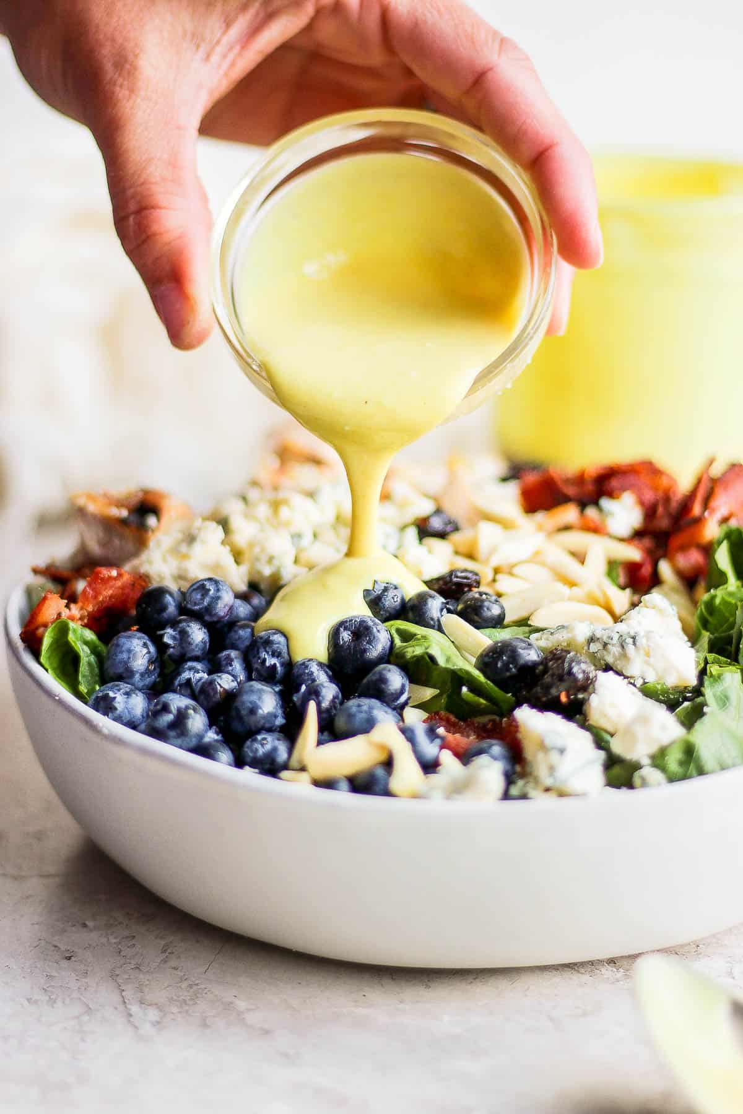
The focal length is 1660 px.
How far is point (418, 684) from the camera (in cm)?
36.5
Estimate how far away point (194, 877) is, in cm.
32.5
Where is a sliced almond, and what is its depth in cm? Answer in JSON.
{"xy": [600, 539], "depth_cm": 42.4}
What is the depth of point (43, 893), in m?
0.358
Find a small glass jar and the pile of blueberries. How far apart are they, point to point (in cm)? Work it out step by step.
Small glass jar: at (386, 142), depth ≈ 40.7 cm
Pile of blueberries: at (260, 677), depth ≈ 36.4 cm
Gap across the image ≈ 13.1 cm
Depth gap = 40.7 − 36.4 = 4.3 cm
Total distance = √(gap across the image² + depth gap²) = √(13.1² + 4.3²) = 13.8 cm
